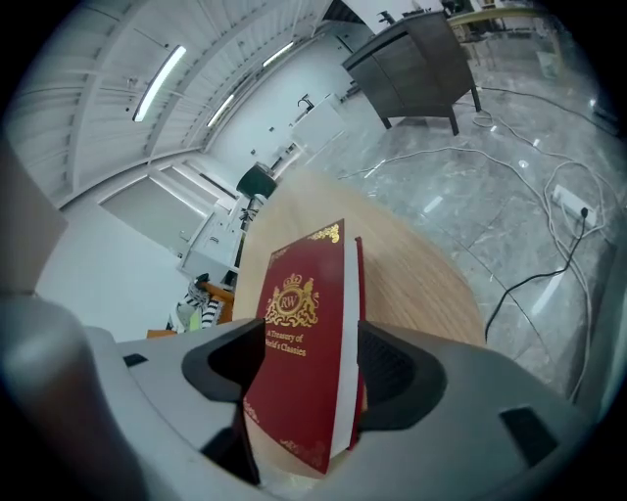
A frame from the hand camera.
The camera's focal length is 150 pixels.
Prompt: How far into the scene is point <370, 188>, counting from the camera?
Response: Looks like 0.953 m.

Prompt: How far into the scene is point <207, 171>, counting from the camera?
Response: Looks like 3.821 m.

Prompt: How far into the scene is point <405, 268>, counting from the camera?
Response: Looks like 0.169 m.

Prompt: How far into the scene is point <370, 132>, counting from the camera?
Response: Looks like 1.346 m.

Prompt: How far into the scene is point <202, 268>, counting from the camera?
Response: Looks like 1.704 m.

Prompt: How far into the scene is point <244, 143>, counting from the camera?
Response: Looks like 4.432 m.

